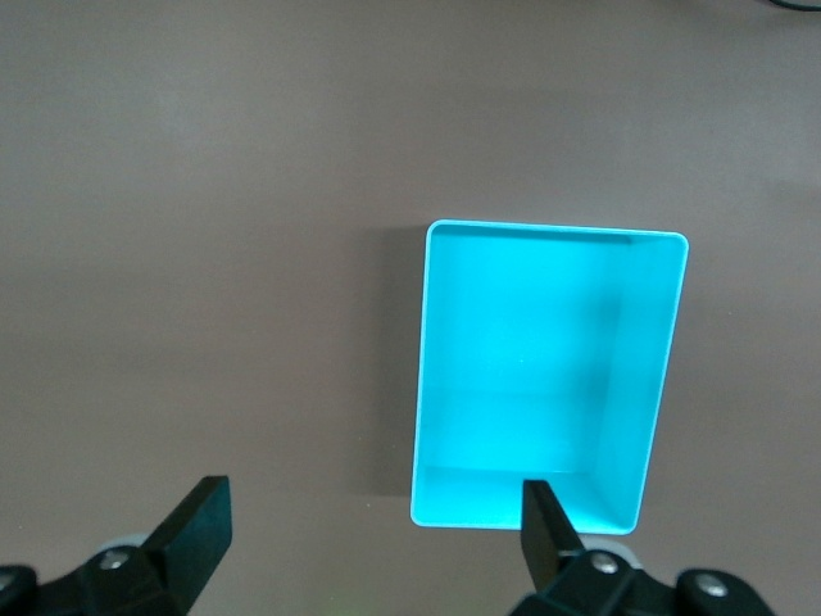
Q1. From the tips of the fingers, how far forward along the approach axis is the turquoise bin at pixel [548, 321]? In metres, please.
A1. 0.408 metres

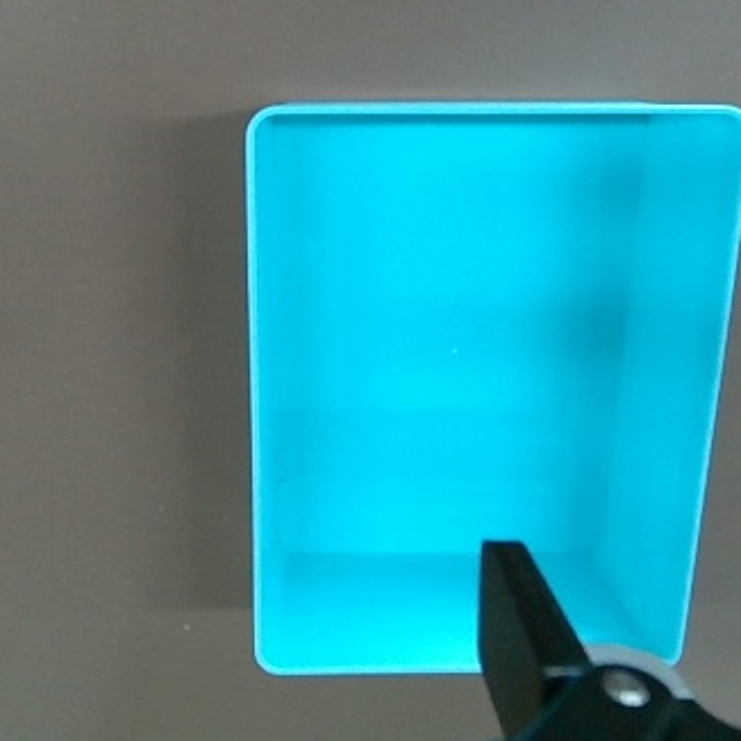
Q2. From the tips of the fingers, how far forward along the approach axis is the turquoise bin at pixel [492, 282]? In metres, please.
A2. 0.373 metres

